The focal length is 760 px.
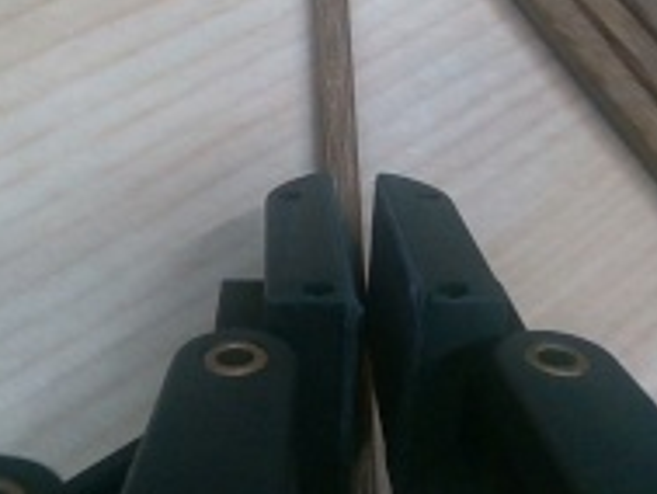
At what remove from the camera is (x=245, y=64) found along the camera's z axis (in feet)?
0.413

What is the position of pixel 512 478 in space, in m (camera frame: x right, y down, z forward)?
(0.017, 0.021, 0.071)

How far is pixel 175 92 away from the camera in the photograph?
0.123 meters

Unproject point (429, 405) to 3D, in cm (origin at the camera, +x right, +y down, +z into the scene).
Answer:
(1.0, 1.6, 8.0)

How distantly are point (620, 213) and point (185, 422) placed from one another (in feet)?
0.278

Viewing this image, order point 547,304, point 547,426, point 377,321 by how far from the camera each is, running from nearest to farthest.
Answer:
point 547,426
point 377,321
point 547,304

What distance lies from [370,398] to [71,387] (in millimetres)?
42

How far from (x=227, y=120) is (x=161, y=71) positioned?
0.015 meters

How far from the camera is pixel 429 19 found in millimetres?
133

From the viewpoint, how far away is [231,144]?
120 millimetres

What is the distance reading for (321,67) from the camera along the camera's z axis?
0.416 ft

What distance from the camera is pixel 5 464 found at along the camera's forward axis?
0.200ft

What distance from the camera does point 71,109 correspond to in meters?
0.120

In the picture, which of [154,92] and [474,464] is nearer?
[474,464]

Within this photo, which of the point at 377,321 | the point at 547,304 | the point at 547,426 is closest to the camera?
the point at 547,426

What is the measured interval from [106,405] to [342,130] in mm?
56

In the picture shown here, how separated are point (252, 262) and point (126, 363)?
0.023 meters

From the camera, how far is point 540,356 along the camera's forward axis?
0.074 metres

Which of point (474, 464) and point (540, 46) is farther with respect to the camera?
point (540, 46)

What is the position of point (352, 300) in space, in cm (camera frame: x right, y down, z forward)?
(0.2, 0.6, 7.9)

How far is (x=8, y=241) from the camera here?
11.1 centimetres
